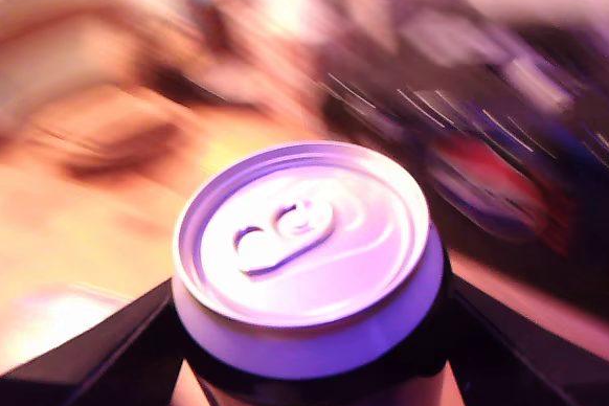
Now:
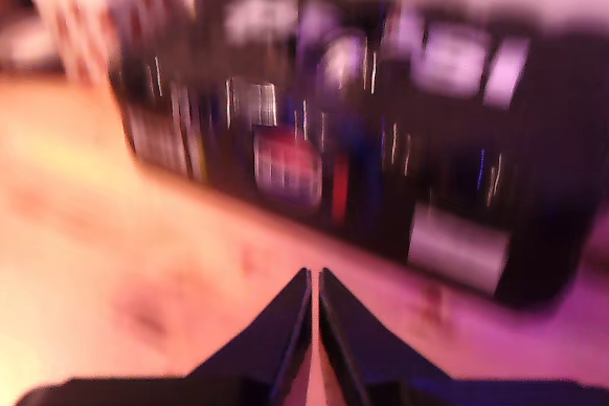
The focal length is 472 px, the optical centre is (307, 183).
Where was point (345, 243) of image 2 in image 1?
[558, 284]
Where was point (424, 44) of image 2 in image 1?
out of view
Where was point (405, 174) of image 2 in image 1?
out of view
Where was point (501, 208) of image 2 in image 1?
out of view
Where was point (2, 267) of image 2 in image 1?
hidden
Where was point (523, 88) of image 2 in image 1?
out of view
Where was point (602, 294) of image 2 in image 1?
out of view
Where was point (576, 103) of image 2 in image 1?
out of view
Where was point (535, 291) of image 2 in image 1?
out of view
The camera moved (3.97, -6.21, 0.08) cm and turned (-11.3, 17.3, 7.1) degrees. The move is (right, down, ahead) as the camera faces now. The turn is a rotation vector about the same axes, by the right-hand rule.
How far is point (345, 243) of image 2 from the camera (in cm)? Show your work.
Match in image 1: (558, 284)
Lens distortion: small
With the camera's turn undone = (558, 284) rotated by (11.3, -17.3, -7.1) degrees = (397, 164)
Shift in y = 164 - 243 = -79 px
Pixels from centre = 164 - 183 = -19 px
Depth = (focal length * move down - pixels from centre * move ahead) / shift = (472 * (-6.21) - (-19) * 0.08) / (-79) = (-2931.12 - (-1.52)) / (-79) = -2929.6 / (-79) = 37.1 cm
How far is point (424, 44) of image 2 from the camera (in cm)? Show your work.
Match in image 1: out of view, so can't triangulate
Depth by eye ~ 38.9 cm
